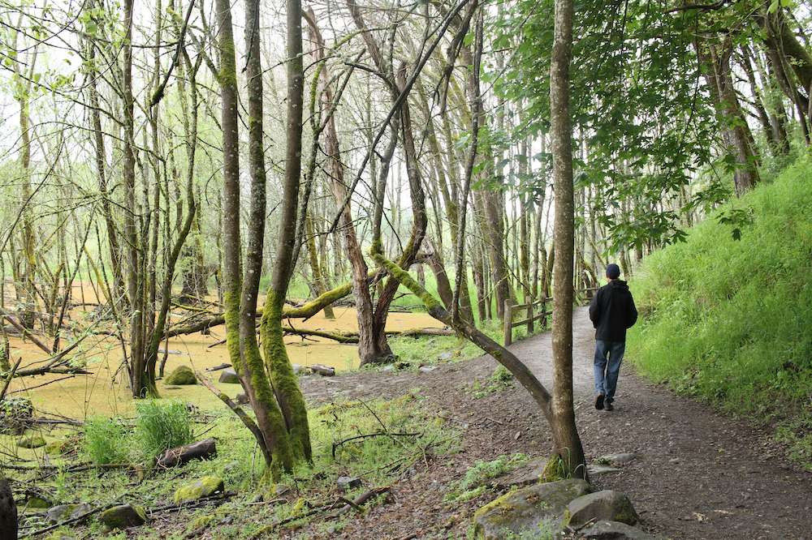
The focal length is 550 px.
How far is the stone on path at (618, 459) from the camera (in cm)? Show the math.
Opposite edges: (594, 461), (637, 456)
Physical size ≈ 39.6 cm
Size in the image = sqrt((637 - 594)^2 + (461 - 456)^2) = 43 px
Distance from the camera = focal length * physical size / size in the image = 550 * 39.6 / 43 = 506.5 cm
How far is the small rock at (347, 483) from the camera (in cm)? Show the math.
Opposite edges: (336, 483), (361, 481)
Physical size ≈ 25.2 cm
Size in the image = sqrt((361 - 336)^2 + (483 - 481)^2) = 25 px
Distance from the camera = focal length * physical size / size in the image = 550 * 25.2 / 25 = 554.4 cm
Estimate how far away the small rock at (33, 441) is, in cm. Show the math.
Opposite edges: (16, 442), (46, 442)
Physical size ≈ 38.9 cm
Size in the image = 46 - 16 = 30 px
Distance from the camera = focal length * physical size / size in the image = 550 * 38.9 / 30 = 713.2 cm
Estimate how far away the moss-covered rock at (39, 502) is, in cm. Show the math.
Opposite edges: (26, 502), (52, 504)
Physical size ≈ 25.5 cm
Size in the image = sqrt((52 - 26)^2 + (504 - 502)^2) = 26 px
Distance from the camera = focal length * physical size / size in the image = 550 * 25.5 / 26 = 539.4 cm
